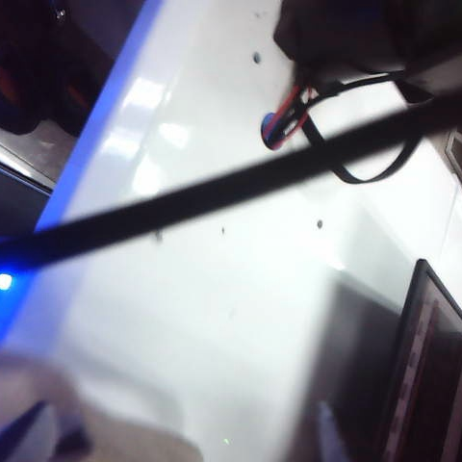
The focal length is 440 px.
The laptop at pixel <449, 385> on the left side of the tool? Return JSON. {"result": false}
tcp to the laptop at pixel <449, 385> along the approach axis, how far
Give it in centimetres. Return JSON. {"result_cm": 17.8}
